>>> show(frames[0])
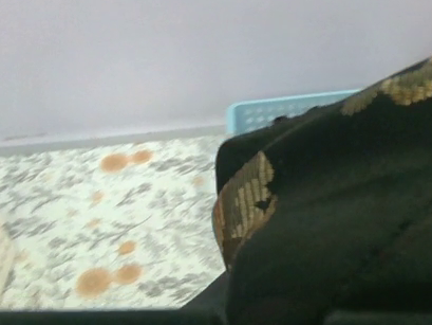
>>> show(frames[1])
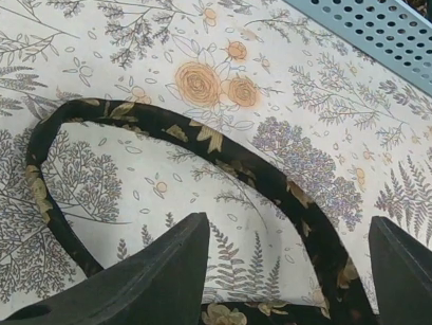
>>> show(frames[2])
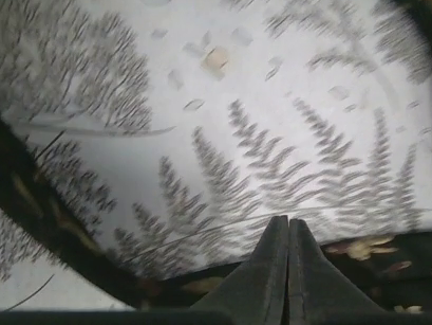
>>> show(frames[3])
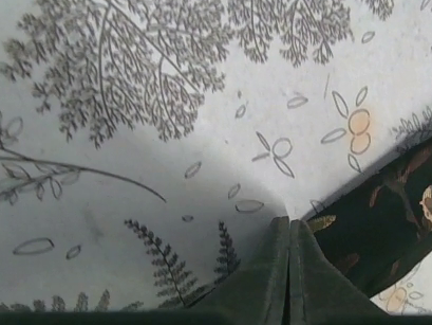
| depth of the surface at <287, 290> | 3.5 inches |
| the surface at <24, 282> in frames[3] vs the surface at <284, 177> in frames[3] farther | The surface at <284, 177> in frames[3] |
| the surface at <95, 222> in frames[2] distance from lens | 7.3 inches |
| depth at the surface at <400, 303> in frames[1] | 3.9 inches |
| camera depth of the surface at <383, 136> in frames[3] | 6.2 inches |
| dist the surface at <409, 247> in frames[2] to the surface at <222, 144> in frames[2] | 4.4 inches |
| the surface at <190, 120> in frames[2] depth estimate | 7.4 inches |
